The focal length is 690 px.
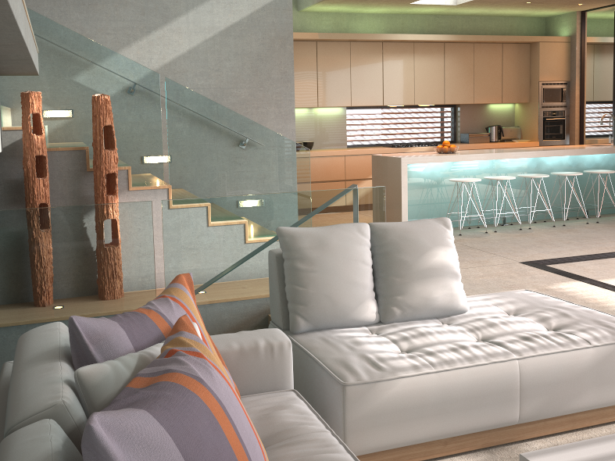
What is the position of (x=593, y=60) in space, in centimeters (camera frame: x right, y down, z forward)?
(478, -284, 1146)

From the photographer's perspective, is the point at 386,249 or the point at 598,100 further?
the point at 598,100

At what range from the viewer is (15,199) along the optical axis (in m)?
5.32

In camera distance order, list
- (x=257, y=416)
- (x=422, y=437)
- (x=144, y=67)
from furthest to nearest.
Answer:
(x=144, y=67) → (x=422, y=437) → (x=257, y=416)

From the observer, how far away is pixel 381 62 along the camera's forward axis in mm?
10168

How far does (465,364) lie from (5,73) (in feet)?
12.9

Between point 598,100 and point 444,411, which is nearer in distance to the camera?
point 444,411

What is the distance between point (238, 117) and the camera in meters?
5.91

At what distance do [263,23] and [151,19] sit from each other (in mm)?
1182

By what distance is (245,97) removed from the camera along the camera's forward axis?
7.25m

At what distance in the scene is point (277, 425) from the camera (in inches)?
90.5

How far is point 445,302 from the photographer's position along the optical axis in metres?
3.48

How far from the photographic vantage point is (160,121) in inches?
224

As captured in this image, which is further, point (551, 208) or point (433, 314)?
point (551, 208)

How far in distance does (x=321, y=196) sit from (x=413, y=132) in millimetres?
7442

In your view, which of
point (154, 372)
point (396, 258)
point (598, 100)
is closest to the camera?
point (154, 372)

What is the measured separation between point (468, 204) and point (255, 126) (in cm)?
339

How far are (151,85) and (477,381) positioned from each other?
386 cm

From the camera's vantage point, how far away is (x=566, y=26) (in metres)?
11.0

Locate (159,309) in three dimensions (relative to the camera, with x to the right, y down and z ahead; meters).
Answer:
(-0.48, 0.25, 2.23)

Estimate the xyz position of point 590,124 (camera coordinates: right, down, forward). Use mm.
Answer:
(5032, -1888, 12290)

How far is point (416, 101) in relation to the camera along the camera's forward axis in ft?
34.3

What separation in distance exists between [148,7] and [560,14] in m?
7.31
